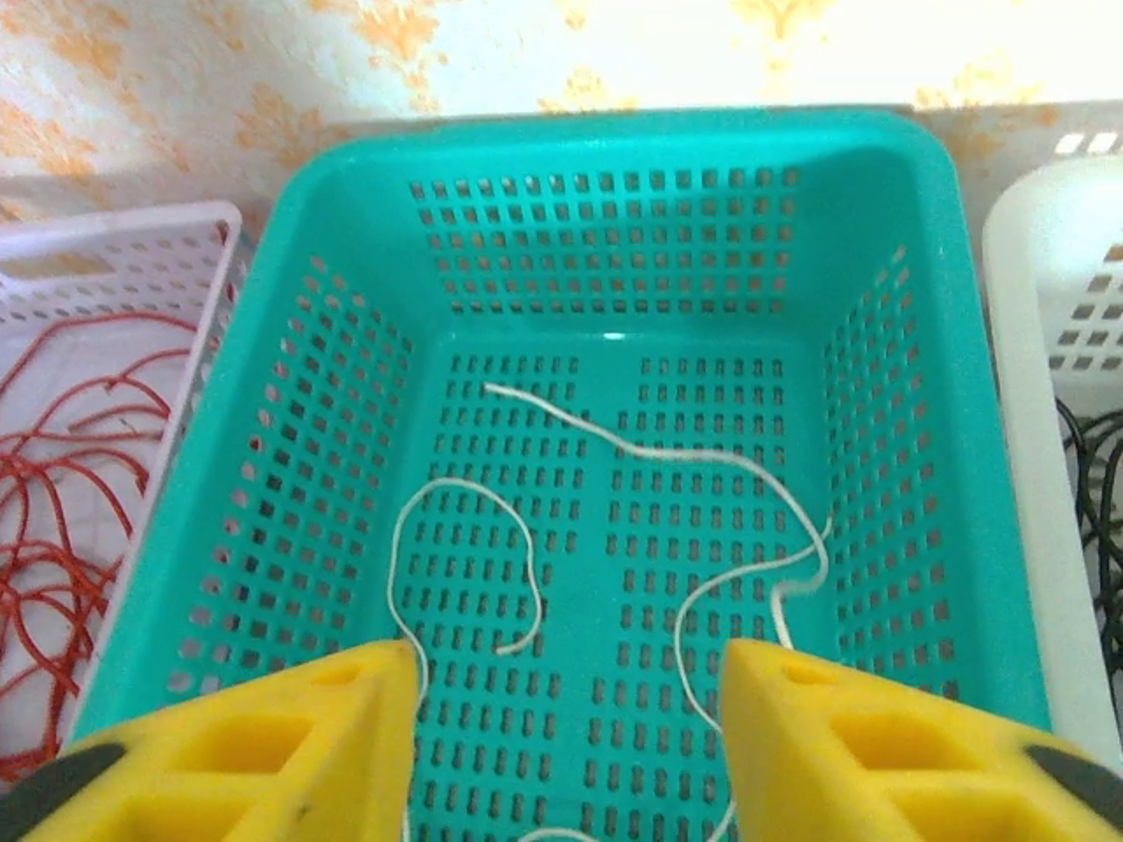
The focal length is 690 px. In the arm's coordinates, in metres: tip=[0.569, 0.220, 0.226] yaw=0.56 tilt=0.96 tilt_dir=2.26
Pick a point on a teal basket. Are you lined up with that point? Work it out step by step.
Teal basket: pixel (615, 132)
Spot straight below the gripper: (667, 744)
Gap right in the image ≈ 0.002 m
Gap up in the image ≈ 0.215 m
Image right, in the arm's axes = (cos(yaw), sin(yaw)) = (cos(0.56), sin(0.56)) = (0.847, 0.531)
Image up, in the arm's axes = (-sin(yaw), cos(yaw)) = (-0.531, 0.847)
Move = gap right × image right + gap up × image up = 0.002 × (0.847, 0.531) + 0.215 × (-0.531, 0.847) = (-0.112, 0.183) m
Goal = tip + move = (0.569, 0.220) + (-0.112, 0.183) = (0.457, 0.403) m
Length of the move = √((-0.112)² + 0.183²) = 0.215 m
Lined up (within 0.02 m)? 0.215 ≥ 0.02, so no
